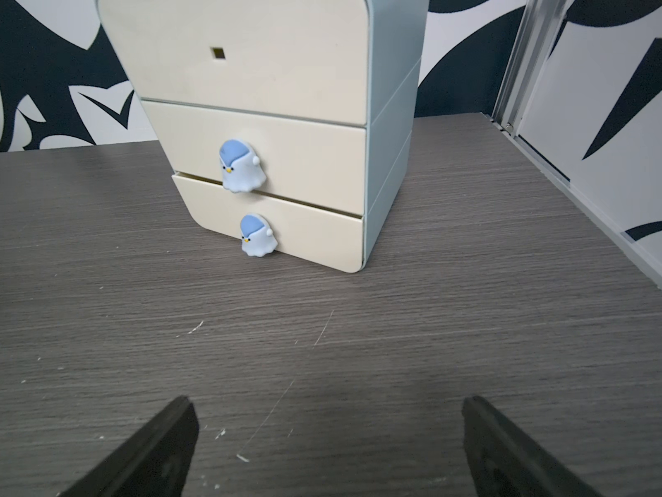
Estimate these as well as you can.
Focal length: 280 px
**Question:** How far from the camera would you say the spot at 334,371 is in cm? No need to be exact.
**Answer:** 17 cm

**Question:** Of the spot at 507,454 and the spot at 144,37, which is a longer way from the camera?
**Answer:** the spot at 144,37

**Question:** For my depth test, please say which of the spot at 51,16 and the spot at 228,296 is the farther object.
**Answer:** the spot at 51,16

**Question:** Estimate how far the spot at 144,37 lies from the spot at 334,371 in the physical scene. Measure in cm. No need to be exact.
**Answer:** 21 cm

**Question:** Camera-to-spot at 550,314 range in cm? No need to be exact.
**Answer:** 19 cm

